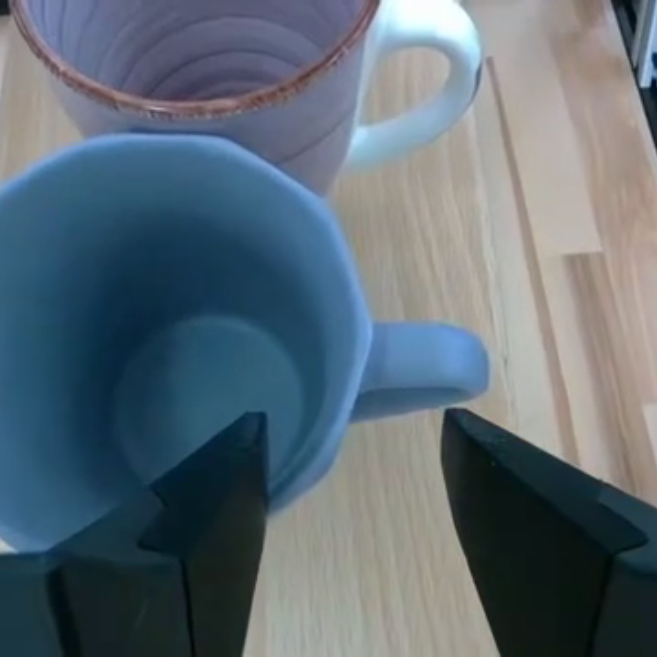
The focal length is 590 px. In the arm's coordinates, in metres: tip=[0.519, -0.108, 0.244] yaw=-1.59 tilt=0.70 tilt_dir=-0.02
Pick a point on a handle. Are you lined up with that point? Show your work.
Handle: pixel (429, 367)
Spot straight below the gripper: (317, 516)
Offset right in the picture ≈ 0.017 m
Offset up in the picture ≈ 0.015 m
Picture right, in the arm's axes = (cos(yaw), sin(yaw)) = (cos(-1.59), sin(-1.59)) = (-0.019, -1.000)
Picture up, in the arm's axes = (-sin(yaw), cos(yaw)) = (1.000, -0.019)
Move = offset right × picture right + offset up × picture up = 0.017 × (-0.019, -1.000) + 0.015 × (1.000, -0.019) = (0.015, -0.017) m
Target = tip + move = (0.519, -0.108) + (0.015, -0.017) = (0.534, -0.125) m
Distance to move = √(0.015² + (-0.017)²) = 0.023 m
Lined up (within 0.02 m)? 0.023 ≥ 0.02, so no
